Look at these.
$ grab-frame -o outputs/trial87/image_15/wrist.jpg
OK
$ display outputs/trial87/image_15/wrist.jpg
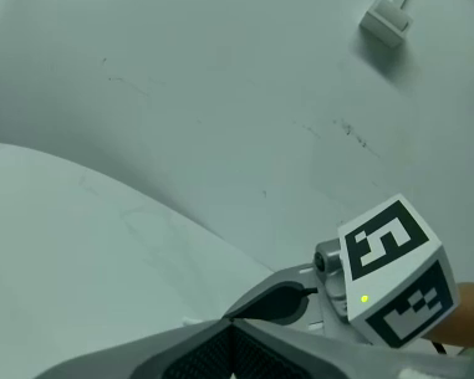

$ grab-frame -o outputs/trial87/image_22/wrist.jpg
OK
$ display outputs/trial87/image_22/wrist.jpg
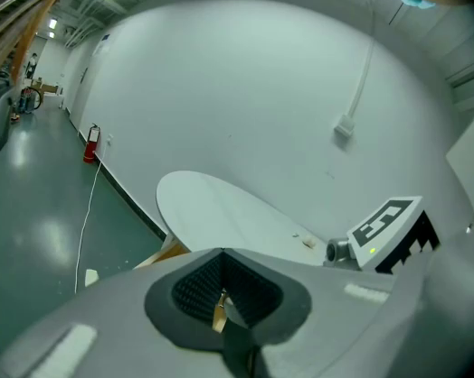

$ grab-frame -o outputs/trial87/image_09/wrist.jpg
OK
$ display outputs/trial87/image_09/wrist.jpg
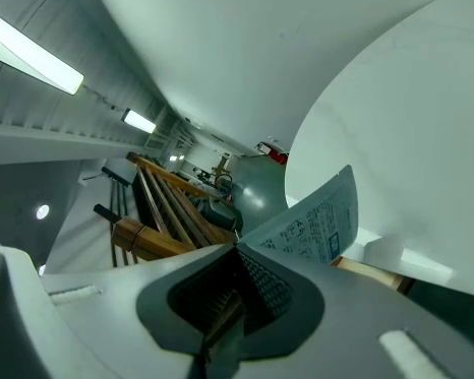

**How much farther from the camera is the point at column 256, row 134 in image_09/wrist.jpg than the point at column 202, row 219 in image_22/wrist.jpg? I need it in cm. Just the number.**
152.2

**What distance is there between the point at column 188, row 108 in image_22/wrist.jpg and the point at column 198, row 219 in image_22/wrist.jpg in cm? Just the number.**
79.9

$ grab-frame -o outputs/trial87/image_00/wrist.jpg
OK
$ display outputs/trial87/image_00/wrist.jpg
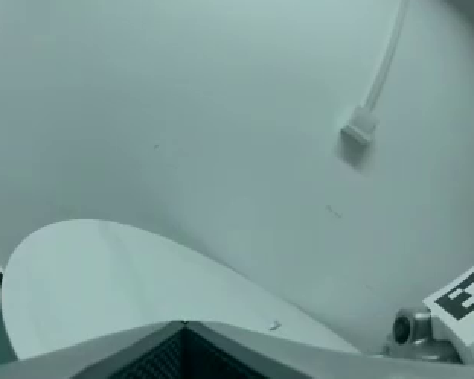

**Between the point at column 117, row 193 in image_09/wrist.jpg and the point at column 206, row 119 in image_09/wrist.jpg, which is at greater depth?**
point at column 117, row 193 in image_09/wrist.jpg

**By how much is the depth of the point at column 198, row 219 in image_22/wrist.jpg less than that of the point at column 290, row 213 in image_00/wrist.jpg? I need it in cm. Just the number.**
41.6

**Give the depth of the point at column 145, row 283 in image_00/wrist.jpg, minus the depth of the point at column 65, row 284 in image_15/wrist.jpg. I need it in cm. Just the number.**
24.8

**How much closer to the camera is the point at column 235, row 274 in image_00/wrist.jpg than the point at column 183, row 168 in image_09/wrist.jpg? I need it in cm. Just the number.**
369.2

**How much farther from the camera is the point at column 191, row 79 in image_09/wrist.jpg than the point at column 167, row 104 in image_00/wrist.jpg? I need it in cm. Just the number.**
45.7

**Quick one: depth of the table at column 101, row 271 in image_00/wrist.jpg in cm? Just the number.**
31.2

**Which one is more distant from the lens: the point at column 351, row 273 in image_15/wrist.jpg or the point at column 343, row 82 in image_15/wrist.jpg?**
point at column 343, row 82 in image_15/wrist.jpg

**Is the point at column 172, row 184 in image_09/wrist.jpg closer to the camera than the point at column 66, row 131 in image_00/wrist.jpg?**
no

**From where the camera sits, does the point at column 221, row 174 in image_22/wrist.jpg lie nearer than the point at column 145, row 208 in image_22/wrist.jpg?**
yes

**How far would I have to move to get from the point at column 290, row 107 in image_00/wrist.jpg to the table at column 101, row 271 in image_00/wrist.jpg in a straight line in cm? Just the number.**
66.5

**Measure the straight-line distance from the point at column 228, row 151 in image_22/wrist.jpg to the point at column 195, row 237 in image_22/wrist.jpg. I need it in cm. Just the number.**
61.0

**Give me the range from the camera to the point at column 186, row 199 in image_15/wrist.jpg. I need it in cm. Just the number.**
37.9

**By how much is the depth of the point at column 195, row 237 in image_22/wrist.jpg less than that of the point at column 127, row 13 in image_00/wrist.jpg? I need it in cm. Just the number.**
44.6

